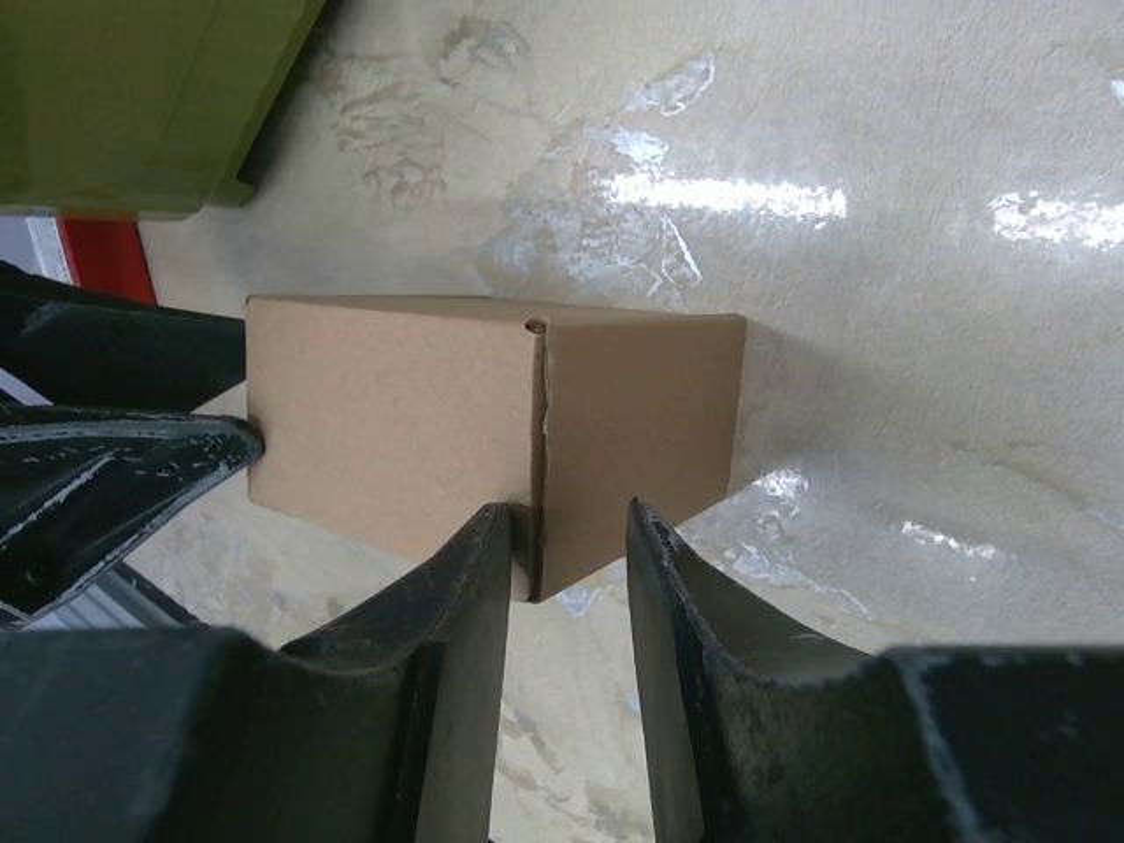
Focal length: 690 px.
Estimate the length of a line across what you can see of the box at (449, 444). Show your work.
Physical span ≈ 14.0 cm
Endpoints: (264, 432), (730, 464)
Span in pixels = sqrt((730 - 264)^2 + (464 - 432)^2) = 467 px
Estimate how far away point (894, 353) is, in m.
0.192
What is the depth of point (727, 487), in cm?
22.7
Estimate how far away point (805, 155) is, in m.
0.198
